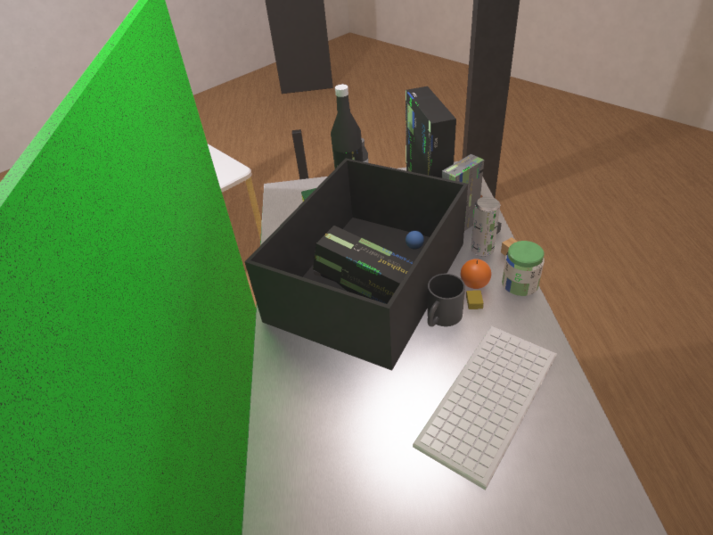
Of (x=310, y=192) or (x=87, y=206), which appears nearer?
(x=87, y=206)

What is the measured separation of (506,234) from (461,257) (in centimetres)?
13.8

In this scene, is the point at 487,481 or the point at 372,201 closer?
the point at 487,481

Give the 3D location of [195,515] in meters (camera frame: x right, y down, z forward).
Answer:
(-0.297, 0.459, 0.963)

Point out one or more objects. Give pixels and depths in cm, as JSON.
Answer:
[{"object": "box", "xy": [428, 133], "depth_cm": 114.2}, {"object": "keyboard", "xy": [485, 406], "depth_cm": 88.8}, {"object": "mug", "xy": [445, 307], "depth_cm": 101.0}, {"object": "jar", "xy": [523, 267], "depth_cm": 104.1}]

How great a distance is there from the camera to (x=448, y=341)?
3.341ft

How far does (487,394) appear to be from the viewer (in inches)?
35.62

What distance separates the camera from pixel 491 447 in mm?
833

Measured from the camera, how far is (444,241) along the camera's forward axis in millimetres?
1066

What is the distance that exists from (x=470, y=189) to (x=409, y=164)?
215 millimetres

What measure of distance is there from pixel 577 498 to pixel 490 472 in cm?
12.9

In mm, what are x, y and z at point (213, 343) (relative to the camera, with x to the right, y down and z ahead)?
(-337, 179, 1226)

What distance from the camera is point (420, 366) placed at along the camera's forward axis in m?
0.98

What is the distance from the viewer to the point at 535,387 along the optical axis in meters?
0.91

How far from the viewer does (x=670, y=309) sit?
209.3cm

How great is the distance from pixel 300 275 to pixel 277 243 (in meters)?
0.14

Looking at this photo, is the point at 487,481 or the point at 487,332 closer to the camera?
the point at 487,481

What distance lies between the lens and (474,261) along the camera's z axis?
109.7 cm
